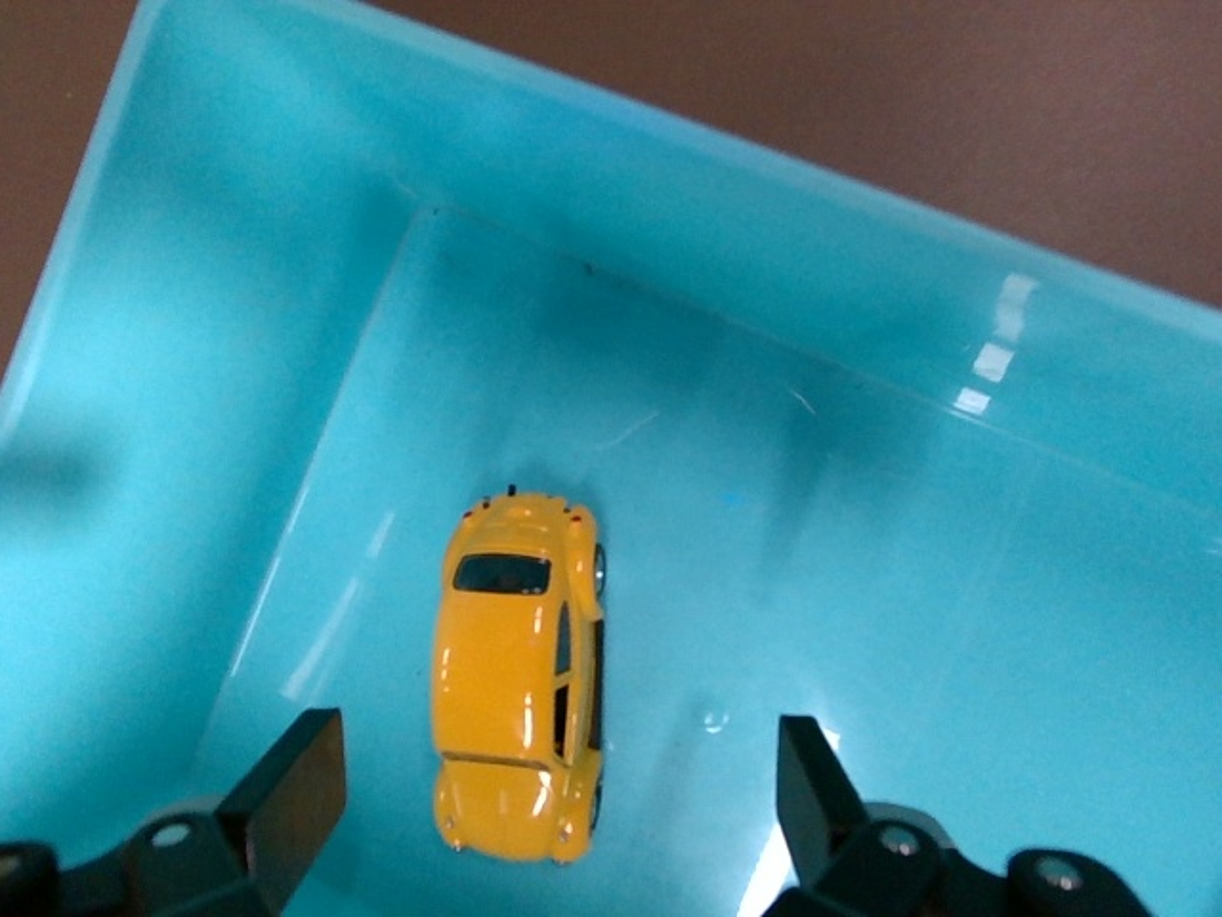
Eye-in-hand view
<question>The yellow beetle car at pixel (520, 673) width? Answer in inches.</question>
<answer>2.0 inches or so.</answer>
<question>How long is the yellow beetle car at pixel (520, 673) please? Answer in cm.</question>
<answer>Roughly 10.3 centimeters.</answer>
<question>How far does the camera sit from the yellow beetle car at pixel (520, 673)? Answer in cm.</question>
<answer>19.4 centimeters.</answer>
